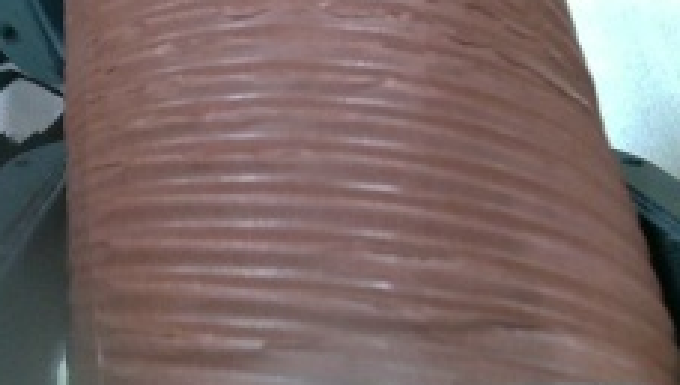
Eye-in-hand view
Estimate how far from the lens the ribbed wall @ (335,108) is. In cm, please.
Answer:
5.6 centimeters.
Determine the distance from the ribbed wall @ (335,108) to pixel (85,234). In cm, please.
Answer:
2.7 centimeters.
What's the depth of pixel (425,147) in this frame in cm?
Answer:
5.6 centimeters.
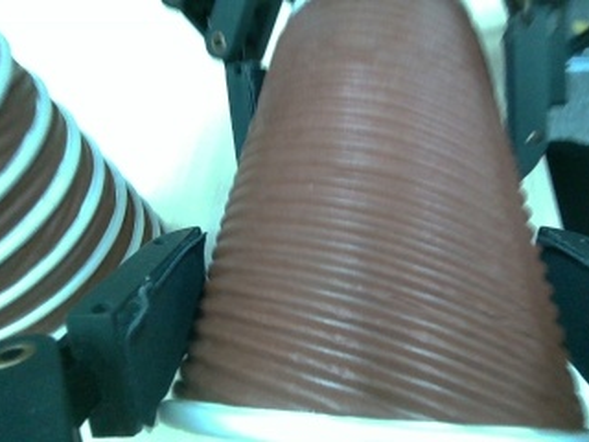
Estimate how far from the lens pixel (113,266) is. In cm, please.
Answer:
15.2 centimeters.
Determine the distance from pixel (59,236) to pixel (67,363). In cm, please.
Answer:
7.7 centimeters.
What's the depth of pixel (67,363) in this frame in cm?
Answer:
6.4 centimeters.
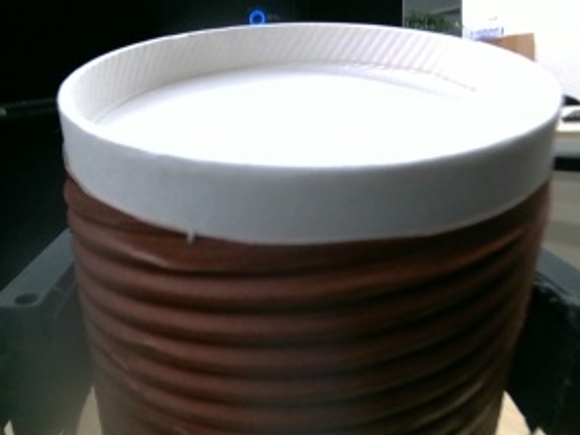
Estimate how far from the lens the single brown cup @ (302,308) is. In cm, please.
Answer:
5.2 centimeters.
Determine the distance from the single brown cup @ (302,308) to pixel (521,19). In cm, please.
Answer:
474.8 centimeters.
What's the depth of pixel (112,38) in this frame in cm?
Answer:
127.7 centimeters.
